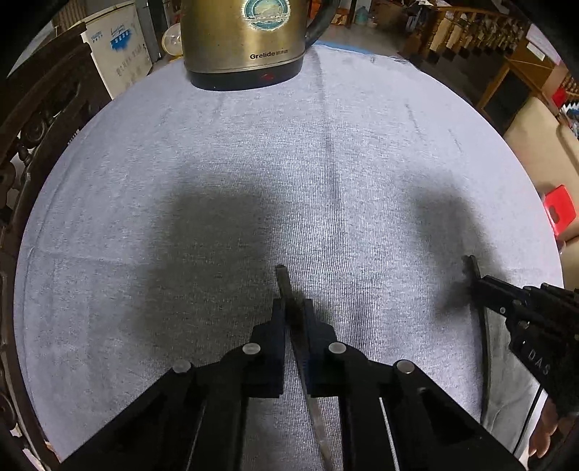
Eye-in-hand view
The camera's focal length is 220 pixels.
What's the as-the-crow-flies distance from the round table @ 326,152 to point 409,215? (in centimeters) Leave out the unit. 8
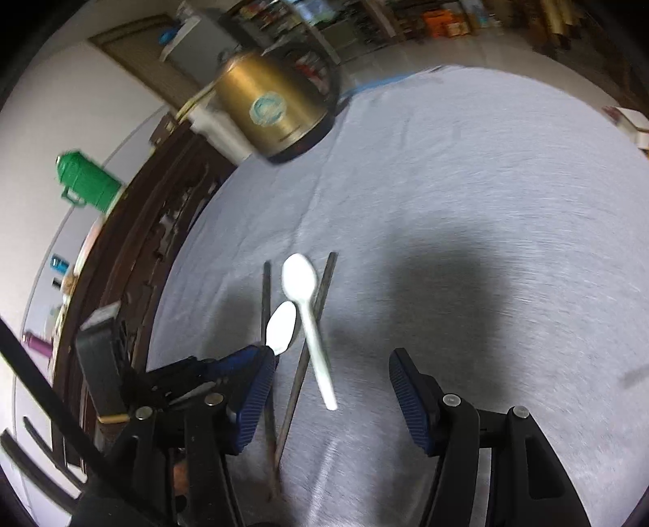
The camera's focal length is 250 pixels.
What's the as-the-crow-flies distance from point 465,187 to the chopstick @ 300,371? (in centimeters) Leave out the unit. 21
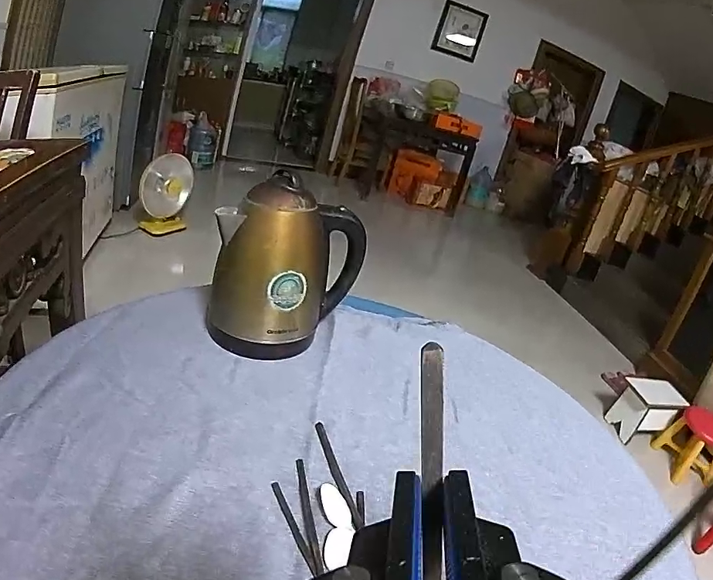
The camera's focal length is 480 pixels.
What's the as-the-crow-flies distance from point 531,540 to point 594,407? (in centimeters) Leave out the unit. 167
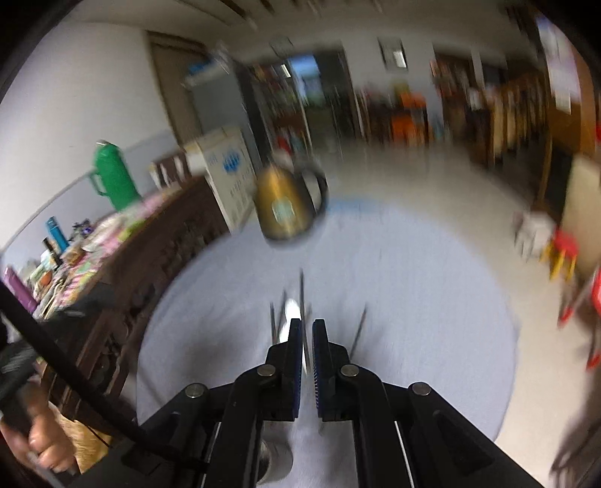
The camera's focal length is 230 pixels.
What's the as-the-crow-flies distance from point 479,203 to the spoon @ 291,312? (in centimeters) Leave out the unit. 216
